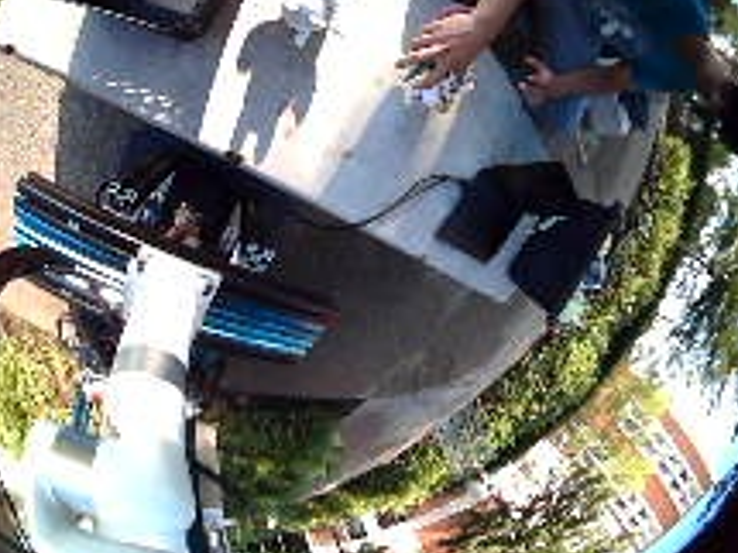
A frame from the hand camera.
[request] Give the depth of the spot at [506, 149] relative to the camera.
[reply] ~68.7 cm
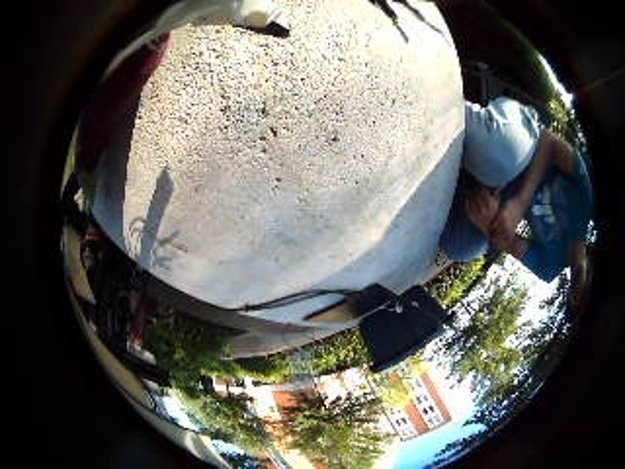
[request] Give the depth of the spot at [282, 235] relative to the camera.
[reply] ~16.5 cm
